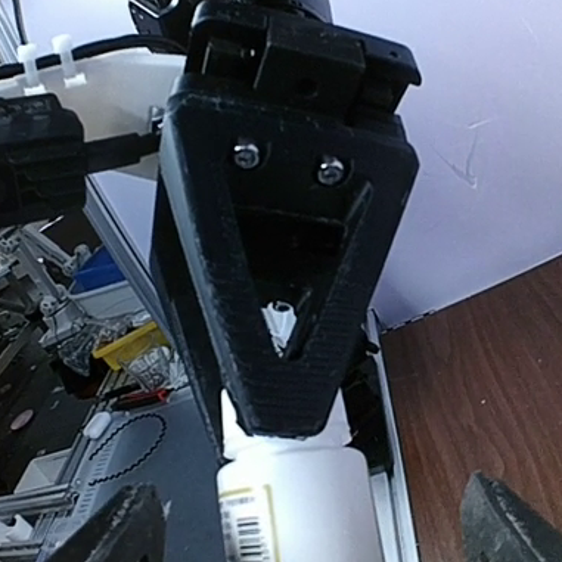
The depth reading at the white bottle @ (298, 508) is 8 centimetres.
